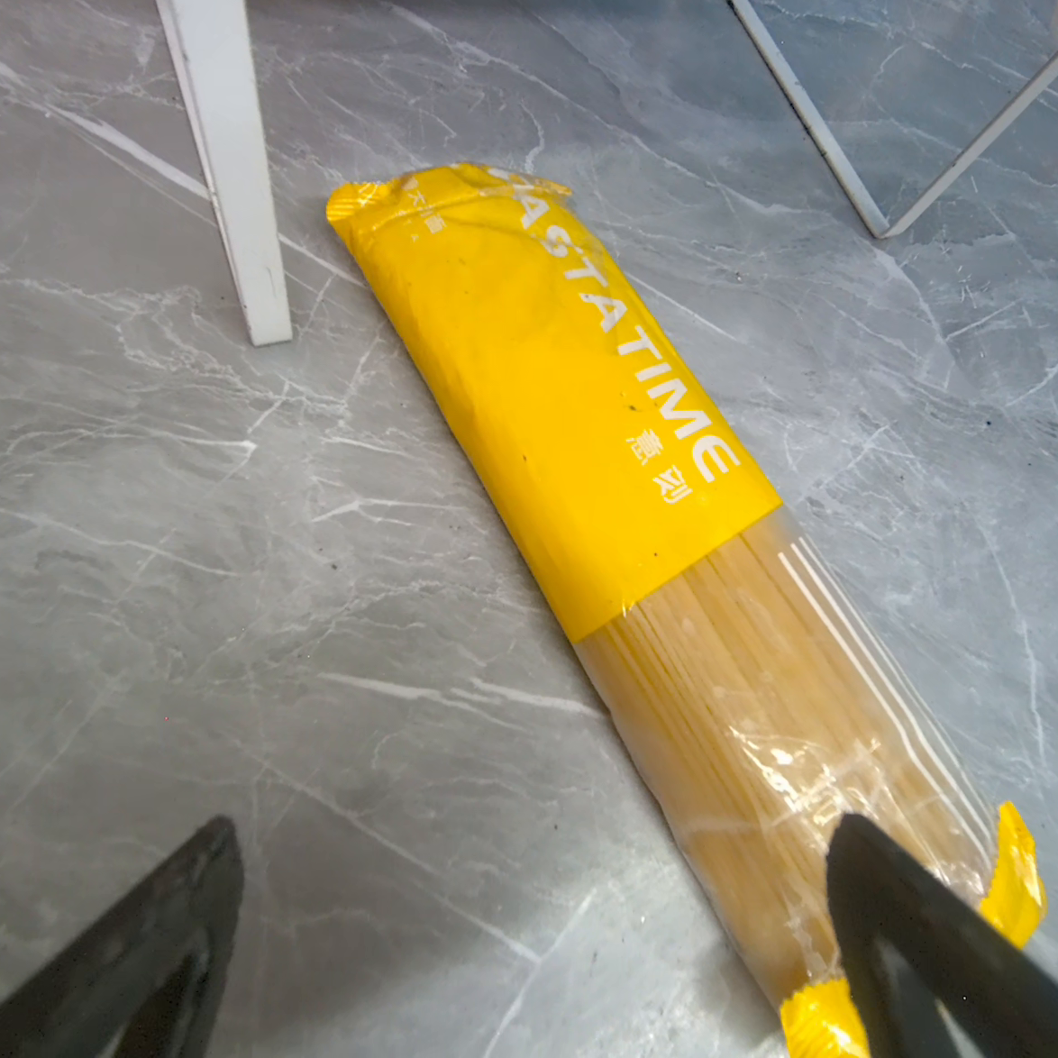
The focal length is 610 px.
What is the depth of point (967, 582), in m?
0.235
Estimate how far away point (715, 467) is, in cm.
18.0
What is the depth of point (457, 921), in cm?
15.1
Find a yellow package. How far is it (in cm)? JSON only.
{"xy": [772, 722], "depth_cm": 15.8}
